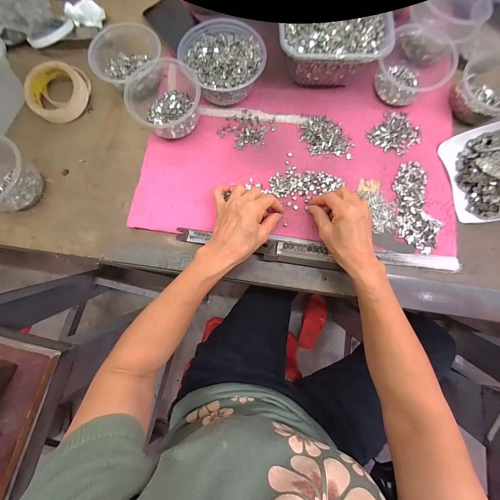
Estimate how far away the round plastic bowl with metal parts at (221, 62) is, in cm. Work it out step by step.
Edge pixels: (198, 23), (246, 97)
Actual size ≈ 15.0 cm
Size in pixels = √((246 - 198)² + (97 - 23)²) = 88 px
Focal length ≈ 240 px
Depth = focal length · actual size / size in pixels = 240 · 15.0 / 88 = 40.9 cm
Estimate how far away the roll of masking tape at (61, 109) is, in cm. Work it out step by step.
Edge pixels: (23, 92), (91, 92)
Actual size ≈ 12.0 cm
Size in pixels = 91 - 23 = 68 px
Depth = focal length · actual size / size in pixels = 240 · 12.0 / 68 = 42.4 cm
